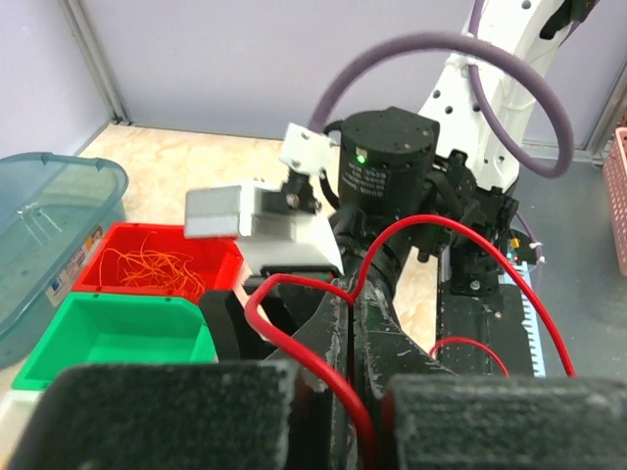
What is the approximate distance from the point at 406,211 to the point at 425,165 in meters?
0.031

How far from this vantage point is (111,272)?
22.76 inches

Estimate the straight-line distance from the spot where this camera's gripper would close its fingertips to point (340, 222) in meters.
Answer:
0.123

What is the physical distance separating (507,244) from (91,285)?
584 millimetres

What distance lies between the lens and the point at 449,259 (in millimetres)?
631

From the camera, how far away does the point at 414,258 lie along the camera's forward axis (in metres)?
0.640

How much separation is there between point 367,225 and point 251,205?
101 mm

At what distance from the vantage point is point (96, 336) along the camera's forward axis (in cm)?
57.0

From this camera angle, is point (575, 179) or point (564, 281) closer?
point (564, 281)

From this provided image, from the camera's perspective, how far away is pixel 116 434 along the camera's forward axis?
0.032 metres

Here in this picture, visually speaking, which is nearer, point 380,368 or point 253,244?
point 380,368

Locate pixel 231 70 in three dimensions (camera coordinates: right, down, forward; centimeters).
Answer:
(-16.4, -33.2, 87.0)

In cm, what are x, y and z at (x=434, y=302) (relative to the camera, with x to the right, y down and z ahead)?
(17.1, 9.5, 58.4)

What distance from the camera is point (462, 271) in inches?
23.32

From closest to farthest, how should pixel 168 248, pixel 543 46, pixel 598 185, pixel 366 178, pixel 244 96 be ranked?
pixel 366 178
pixel 543 46
pixel 168 248
pixel 598 185
pixel 244 96

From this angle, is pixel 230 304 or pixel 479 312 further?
pixel 479 312

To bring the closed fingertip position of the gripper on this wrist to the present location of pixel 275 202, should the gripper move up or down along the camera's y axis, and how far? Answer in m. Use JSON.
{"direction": "up", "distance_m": 0.035}

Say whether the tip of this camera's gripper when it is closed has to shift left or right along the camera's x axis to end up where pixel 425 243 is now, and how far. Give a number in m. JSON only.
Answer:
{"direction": "right", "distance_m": 0.074}

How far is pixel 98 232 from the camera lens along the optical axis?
630mm

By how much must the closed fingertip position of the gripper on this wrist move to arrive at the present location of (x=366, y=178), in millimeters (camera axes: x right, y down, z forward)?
(18, -52, 98)

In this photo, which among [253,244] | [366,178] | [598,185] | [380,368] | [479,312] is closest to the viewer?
[380,368]

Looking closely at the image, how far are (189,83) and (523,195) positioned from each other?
2.325 feet

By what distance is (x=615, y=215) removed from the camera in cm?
64.2

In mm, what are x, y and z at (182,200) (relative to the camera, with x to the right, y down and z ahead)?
(-226, -61, 762)

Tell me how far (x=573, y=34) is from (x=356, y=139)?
65.7 centimetres

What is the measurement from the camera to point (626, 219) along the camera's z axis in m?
0.589

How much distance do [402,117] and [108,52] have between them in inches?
33.76
